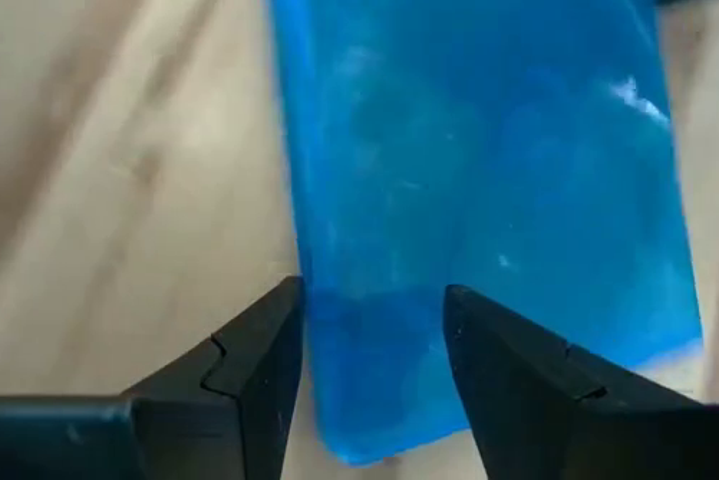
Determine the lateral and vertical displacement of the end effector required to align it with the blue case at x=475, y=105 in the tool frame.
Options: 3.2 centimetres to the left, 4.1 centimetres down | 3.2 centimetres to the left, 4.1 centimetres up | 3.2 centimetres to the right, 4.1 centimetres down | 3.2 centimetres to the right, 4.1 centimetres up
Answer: 3.2 centimetres to the right, 4.1 centimetres up
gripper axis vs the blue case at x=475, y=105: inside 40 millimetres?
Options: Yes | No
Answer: No
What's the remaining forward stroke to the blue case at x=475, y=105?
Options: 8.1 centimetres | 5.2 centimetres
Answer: 5.2 centimetres
